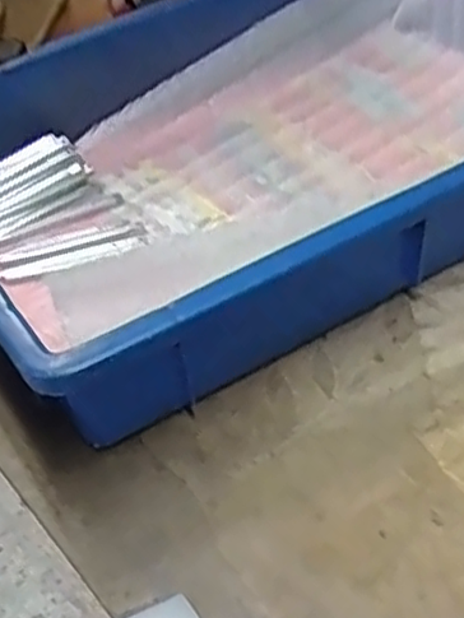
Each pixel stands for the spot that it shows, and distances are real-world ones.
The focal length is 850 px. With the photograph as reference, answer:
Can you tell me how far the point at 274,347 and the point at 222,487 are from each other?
8.2 cm

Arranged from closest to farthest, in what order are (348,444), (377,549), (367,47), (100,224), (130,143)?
(377,549), (348,444), (100,224), (130,143), (367,47)

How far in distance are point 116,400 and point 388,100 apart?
0.326 m

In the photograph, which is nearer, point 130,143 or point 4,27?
point 130,143

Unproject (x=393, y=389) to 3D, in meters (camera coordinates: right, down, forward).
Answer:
(0.083, 0.041, 0.433)

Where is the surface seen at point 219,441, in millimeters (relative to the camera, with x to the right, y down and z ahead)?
(-6, 66, 419)

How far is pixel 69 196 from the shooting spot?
1.810 ft

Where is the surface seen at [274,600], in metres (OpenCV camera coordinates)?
(0.018, 0.126, 0.353)

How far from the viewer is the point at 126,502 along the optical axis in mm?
393

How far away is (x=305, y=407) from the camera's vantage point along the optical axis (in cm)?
43.2

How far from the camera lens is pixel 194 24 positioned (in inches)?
23.77

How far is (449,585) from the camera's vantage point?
35.1 centimetres

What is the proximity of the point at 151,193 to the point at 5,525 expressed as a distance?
244 mm

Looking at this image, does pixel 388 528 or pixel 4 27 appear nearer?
pixel 388 528

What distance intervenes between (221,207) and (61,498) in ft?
0.711

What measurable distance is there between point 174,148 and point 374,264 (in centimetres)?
20.2

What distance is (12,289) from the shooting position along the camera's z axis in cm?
51.1

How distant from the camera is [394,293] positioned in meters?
0.479

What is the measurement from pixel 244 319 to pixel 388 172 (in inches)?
7.47

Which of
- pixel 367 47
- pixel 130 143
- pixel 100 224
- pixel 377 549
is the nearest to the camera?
pixel 377 549

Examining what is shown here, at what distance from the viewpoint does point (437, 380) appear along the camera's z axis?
0.436 meters

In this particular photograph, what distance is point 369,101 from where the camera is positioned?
0.606m
